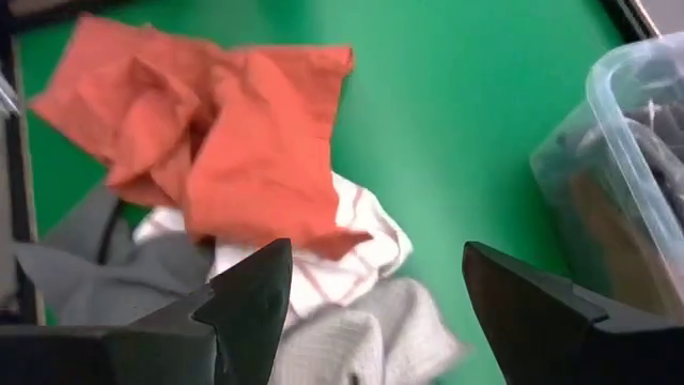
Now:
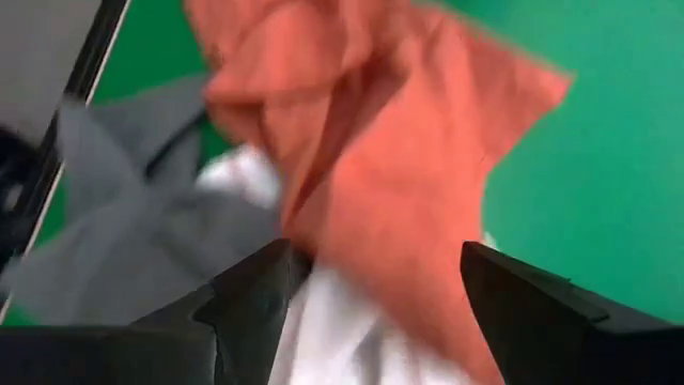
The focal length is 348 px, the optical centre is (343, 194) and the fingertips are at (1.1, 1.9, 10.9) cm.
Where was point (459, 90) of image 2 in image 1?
[274, 90]
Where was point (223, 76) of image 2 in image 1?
[116, 168]
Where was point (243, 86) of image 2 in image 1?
[131, 168]
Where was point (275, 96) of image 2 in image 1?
[154, 164]
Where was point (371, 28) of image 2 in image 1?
[196, 87]
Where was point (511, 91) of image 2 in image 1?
[313, 72]
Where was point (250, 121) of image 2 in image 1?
[148, 188]
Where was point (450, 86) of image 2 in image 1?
[265, 91]
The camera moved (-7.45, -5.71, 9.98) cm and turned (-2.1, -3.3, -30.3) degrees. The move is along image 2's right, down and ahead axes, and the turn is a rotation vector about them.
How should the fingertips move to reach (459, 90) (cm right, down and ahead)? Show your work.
Match in image 1: (274, 90)
Lens distortion: small
Corrected for the turn = (274, 90) rotated by (2.1, 3.3, 30.3) degrees = (358, 61)
Disparity in x = 358 - 459 = -101 px
Pixels from centre = 358 - 343 = 15 px
Depth = (focal length * move right - pixels from centre * move ahead) / disparity = (348 * (-7.45) - 15 * 9.98) / (-101) = (-2592.6 - 149.7) / (-101) = -2742.3 / (-101) = 27.2 cm
Right of the camera = (x - centre x) * depth / focal length = (459 - 343) * 27.2 / 348 = 9.1 cm
Down from the camera = (y - centre y) * depth / focal length = (90 - 194) * 27.2 / 348 = -8.1 cm
Offset = (right, down, depth) - fingertips = (9.1, -8.1, 27.2) - (1.1, 1.9, 10.9) = (8.0, -10.0, 16.3) cm
Between the fingers? no
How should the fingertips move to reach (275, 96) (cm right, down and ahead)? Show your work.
Match in image 1: (154, 164)
Lens distortion: small
Corrected for the turn = (154, 164) rotated by (2.1, 3.3, 30.3) degrees = (220, 68)
Disparity in x = 220 - 275 = -55 px
Pixels from centre = 220 - 343 = -123 px
Depth = (focal length * move right - pixels from centre * move ahead) / disparity = (348 * (-7.45) - (-123) * 9.98) / (-55) = (-2592.6 - (-1227.54)) / (-55) = -1365.06 / (-55) = 24.8 cm
Right of the camera = (x - centre x) * depth / focal length = (275 - 343) * 24.8 / 348 = -4.8 cm
Down from the camera = (y - centre y) * depth / focal length = (96 - 194) * 24.8 / 348 = -7.0 cm
Offset = (right, down, depth) - fingertips = (-4.8, -7.0, 24.8) - (1.1, 1.9, 10.9) = (-5.9, -8.9, 13.9) cm
Between the fingers? no
